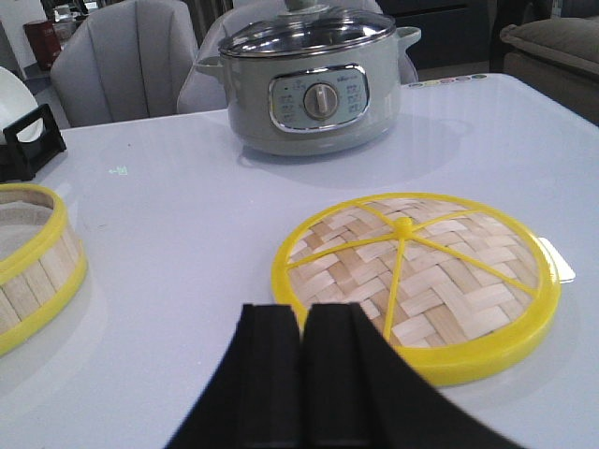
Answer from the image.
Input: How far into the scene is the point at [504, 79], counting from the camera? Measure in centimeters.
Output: ~80.9 cm
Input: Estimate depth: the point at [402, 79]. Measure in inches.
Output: ~34.6 in
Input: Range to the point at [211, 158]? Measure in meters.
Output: ~0.665 m
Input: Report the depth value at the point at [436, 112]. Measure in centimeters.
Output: ~71.1 cm
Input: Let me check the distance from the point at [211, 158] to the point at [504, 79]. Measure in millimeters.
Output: ~529 mm
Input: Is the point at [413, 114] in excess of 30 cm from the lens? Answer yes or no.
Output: yes
